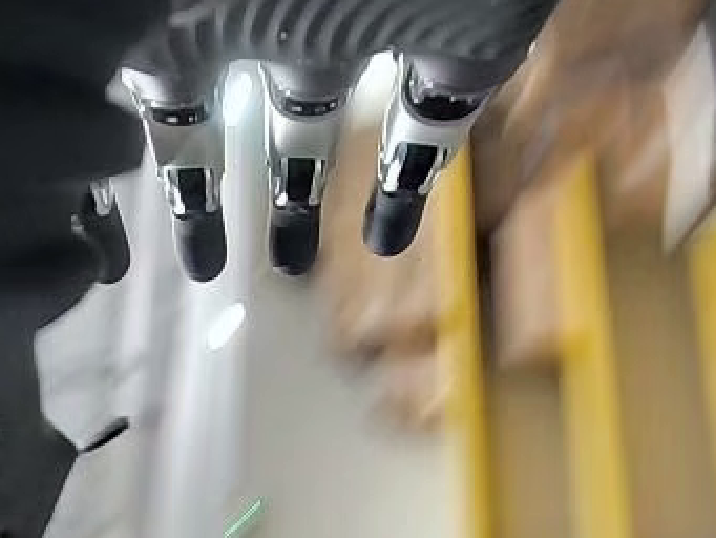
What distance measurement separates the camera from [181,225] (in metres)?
0.169

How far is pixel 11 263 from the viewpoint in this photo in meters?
0.058

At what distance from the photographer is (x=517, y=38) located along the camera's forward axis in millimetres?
95

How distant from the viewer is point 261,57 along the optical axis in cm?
8.9

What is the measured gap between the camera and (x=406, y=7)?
0.268 feet

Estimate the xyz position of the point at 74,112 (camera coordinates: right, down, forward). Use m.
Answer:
(-0.026, -0.014, 0.057)

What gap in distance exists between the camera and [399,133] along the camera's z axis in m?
0.157

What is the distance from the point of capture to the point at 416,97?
0.140m

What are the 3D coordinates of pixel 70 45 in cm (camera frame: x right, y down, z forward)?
(-2.4, -1.9, 5.3)

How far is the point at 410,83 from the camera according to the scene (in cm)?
13.7

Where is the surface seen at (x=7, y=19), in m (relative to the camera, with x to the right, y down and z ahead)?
(-0.027, -0.019, 0.048)

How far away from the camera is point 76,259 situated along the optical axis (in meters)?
0.065
